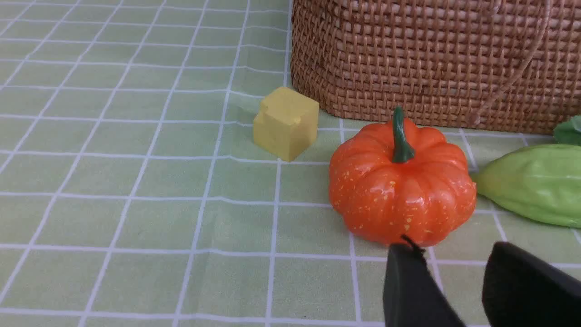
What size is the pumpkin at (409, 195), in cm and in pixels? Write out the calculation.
True size: about 8.0 cm
Edge pixels: (359, 131), (443, 239)
Size in pixels = sqrt((443 - 359)^2 + (239 - 131)^2) = 137 px
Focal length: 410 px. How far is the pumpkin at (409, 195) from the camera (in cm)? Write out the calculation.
Depth = focal length * true size / size in pixels = 410 * 8.0 / 137 = 23.9 cm
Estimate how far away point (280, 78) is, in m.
0.379
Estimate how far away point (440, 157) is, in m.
0.239
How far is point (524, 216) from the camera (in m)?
0.264
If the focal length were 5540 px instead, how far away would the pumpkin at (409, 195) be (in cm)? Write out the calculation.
Depth = focal length * true size / size in pixels = 5540 * 8.0 / 137 = 323.5 cm
